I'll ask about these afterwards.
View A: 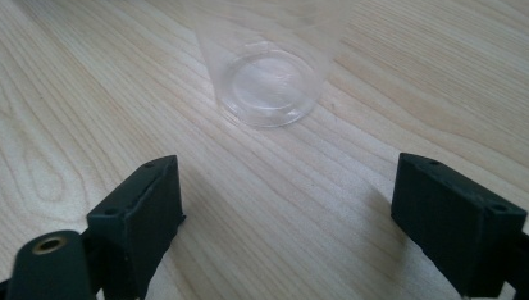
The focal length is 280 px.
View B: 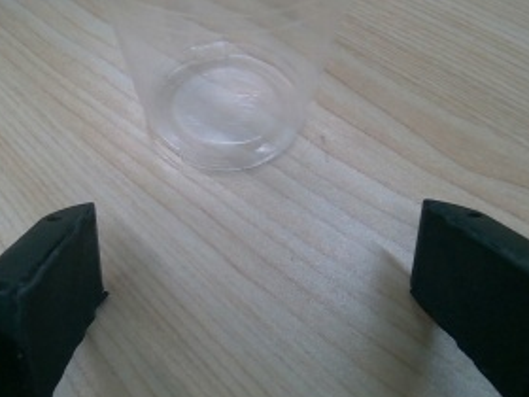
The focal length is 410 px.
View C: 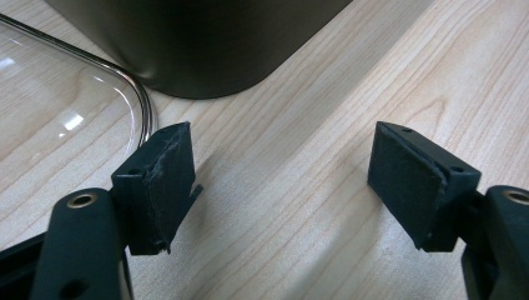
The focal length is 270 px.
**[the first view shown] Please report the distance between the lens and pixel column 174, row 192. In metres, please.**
Around 0.083 metres

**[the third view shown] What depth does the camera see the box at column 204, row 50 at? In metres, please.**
Around 0.093 metres

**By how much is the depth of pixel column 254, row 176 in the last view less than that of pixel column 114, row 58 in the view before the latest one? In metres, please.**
0.032 metres

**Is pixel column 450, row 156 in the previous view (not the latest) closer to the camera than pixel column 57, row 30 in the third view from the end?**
Yes

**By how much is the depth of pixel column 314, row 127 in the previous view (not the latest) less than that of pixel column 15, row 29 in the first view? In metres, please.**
0.024 metres

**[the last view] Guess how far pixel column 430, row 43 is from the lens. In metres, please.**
Around 0.136 metres

